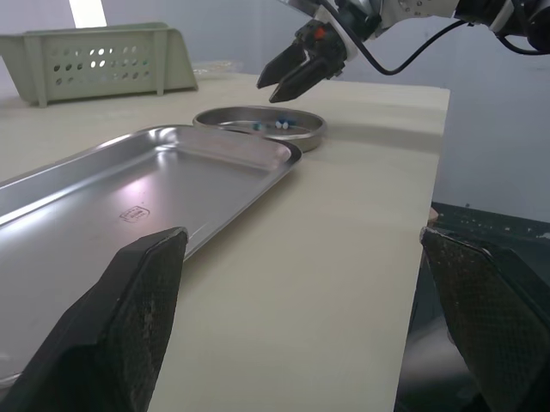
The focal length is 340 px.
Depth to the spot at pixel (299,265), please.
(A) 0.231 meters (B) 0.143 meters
A
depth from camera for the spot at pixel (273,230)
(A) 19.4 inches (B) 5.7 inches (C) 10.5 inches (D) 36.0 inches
C
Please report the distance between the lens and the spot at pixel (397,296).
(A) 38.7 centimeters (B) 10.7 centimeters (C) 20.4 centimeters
C
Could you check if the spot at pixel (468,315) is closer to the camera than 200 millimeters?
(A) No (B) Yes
B
